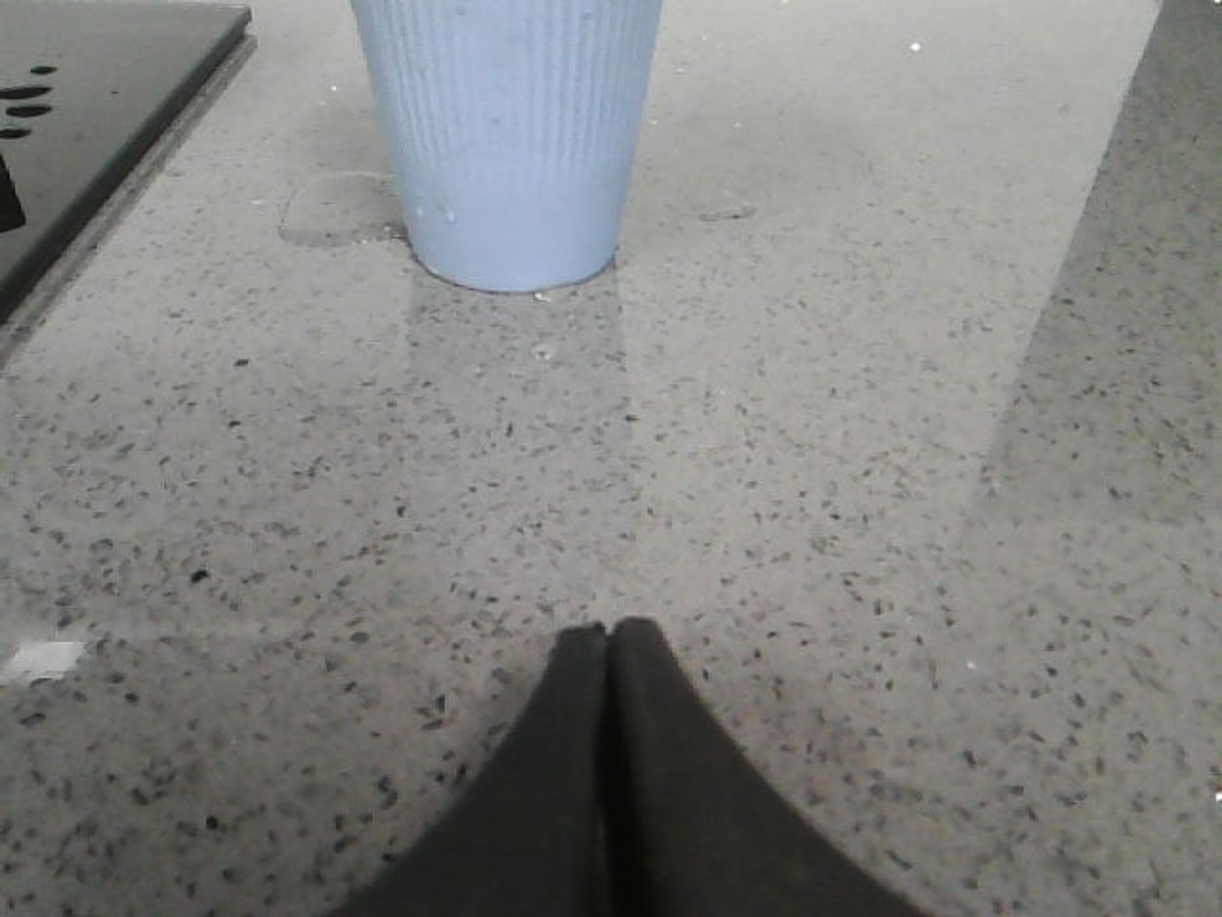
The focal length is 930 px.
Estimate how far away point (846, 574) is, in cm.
17.0
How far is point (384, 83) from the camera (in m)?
0.214
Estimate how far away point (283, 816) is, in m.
0.127
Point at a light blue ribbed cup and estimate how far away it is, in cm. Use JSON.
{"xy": [510, 100], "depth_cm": 20.1}
